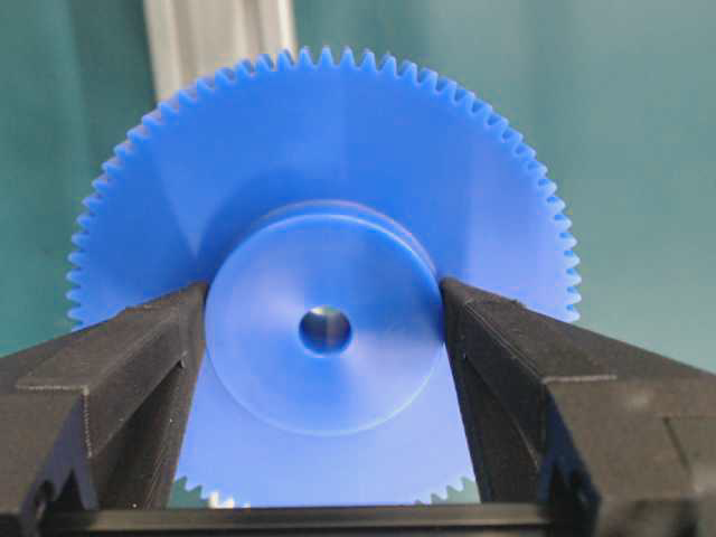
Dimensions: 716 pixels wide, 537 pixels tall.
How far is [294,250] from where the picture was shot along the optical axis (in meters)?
0.158

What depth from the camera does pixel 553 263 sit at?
173 millimetres

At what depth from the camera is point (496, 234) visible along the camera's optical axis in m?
0.172

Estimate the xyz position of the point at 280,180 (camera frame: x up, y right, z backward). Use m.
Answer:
(0.020, -0.015, -0.169)

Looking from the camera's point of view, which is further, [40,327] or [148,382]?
[40,327]

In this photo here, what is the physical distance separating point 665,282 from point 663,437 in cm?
28.2

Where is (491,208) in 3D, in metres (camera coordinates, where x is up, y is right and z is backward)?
(0.013, 0.035, -0.170)

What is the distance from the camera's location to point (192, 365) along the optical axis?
0.159 m

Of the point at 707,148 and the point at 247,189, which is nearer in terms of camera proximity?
the point at 247,189

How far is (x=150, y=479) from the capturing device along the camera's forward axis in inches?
5.31

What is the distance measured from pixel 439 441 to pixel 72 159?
253 mm

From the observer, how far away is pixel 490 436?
133 mm

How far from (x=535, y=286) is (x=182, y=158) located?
0.298ft

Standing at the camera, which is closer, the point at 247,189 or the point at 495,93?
the point at 247,189

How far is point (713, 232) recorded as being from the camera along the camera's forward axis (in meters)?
0.340

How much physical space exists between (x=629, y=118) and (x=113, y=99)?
0.815 feet

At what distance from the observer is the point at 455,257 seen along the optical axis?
0.570ft
